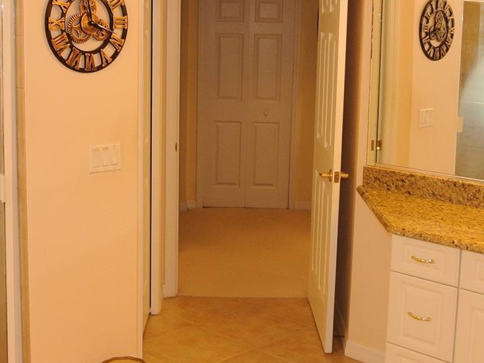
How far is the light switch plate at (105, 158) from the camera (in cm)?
333.9
